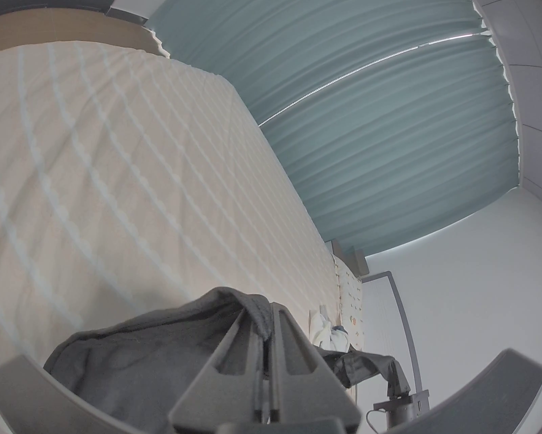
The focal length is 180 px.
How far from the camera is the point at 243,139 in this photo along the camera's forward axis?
775mm

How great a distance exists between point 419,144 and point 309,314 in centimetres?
154.8

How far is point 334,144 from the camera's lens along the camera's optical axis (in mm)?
1315

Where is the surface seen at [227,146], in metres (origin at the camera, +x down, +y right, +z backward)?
(-0.260, -0.159, -0.610)

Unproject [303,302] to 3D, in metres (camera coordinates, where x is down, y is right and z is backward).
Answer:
(0.349, 0.134, -0.673)

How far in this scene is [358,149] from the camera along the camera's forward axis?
4.238 feet

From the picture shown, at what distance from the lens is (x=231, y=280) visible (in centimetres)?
39.0

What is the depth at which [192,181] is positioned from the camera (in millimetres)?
395

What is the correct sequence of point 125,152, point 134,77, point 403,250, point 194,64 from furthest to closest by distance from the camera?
point 403,250
point 194,64
point 134,77
point 125,152

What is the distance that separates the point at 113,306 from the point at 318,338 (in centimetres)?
67.6

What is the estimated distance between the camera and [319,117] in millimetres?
1230

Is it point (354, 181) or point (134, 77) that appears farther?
point (354, 181)

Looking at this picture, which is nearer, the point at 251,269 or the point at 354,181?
the point at 251,269

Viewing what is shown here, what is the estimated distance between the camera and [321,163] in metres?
1.420

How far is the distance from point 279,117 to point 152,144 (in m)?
1.202

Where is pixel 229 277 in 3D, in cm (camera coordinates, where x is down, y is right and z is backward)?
(14.1, -9.6, -38.8)

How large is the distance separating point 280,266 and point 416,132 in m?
1.517

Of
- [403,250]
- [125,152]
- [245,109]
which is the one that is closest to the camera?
[125,152]

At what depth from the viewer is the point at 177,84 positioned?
0.457m

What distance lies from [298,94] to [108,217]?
1414 mm

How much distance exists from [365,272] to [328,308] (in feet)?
3.108

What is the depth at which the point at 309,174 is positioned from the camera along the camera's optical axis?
149.0 centimetres

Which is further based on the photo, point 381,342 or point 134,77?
point 381,342
